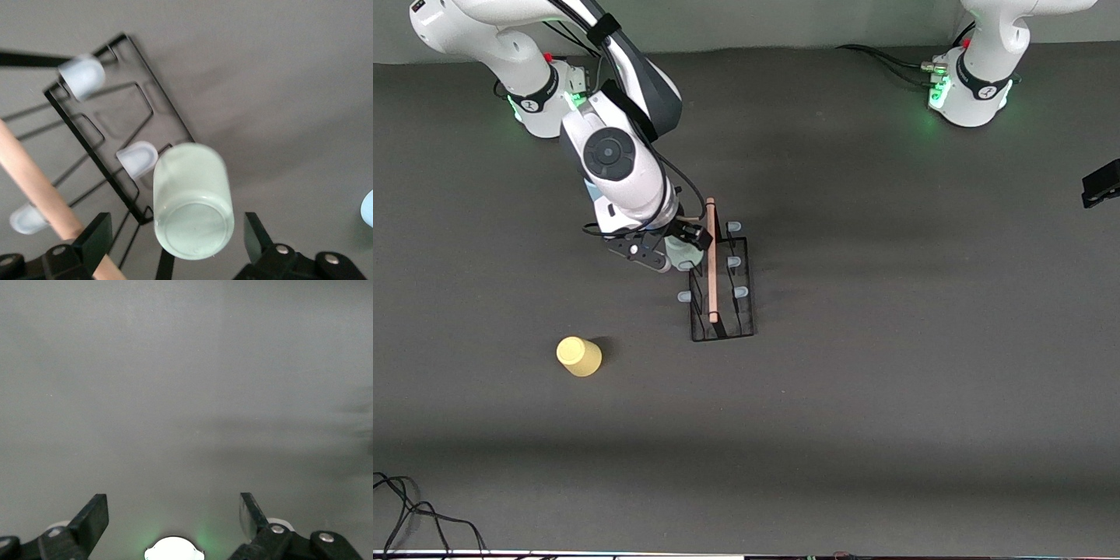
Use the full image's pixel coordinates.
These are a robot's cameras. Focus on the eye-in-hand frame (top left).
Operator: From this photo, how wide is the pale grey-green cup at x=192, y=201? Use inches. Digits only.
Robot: 2.2
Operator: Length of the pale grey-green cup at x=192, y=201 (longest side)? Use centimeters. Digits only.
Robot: 9.4
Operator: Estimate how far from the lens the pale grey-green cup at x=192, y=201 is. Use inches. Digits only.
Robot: 5.8
